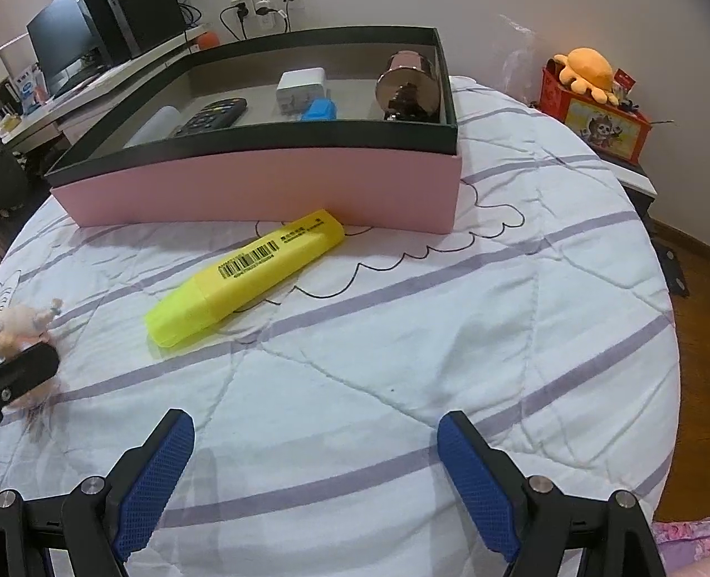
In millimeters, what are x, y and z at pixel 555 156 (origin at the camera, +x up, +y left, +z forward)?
(98, -146, 204)

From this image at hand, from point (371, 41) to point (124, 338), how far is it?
1.078ft

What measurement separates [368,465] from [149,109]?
358 mm

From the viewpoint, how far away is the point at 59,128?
0.693 metres

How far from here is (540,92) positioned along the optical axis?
2.812ft

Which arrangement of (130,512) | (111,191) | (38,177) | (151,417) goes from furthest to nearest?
1. (38,177)
2. (111,191)
3. (151,417)
4. (130,512)

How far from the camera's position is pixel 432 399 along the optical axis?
11.7cm

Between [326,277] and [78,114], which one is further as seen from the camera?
[78,114]

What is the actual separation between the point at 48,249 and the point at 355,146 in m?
0.260

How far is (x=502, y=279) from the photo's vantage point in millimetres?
146

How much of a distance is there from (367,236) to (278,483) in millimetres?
118

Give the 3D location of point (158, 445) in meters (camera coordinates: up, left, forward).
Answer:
(-0.044, 0.055, 0.079)

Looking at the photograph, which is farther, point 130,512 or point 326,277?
point 326,277

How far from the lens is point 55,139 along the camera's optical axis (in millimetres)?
903

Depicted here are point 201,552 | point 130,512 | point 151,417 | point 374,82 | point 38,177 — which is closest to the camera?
point 130,512

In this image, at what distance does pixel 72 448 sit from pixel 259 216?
157 millimetres

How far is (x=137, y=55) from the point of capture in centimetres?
70.2

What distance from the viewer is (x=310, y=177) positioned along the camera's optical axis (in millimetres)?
156

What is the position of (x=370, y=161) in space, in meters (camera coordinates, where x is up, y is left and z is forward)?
(0.056, -0.008, 0.144)

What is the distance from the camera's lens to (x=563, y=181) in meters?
0.187

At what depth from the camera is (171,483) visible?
0.264 ft

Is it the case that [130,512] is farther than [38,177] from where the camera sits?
No

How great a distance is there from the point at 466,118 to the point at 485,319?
0.591 feet
